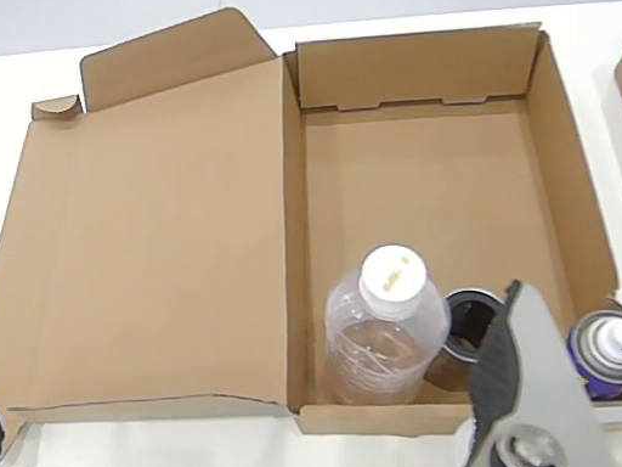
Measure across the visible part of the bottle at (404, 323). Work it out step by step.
True span ≈ 6.7 cm
Endpoints: (326, 327), (448, 321)
Apparent span = √((448 - 326)² + (327 - 321)²) = 122 px
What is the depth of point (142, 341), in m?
0.434
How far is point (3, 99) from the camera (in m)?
0.626
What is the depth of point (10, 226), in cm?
53.6
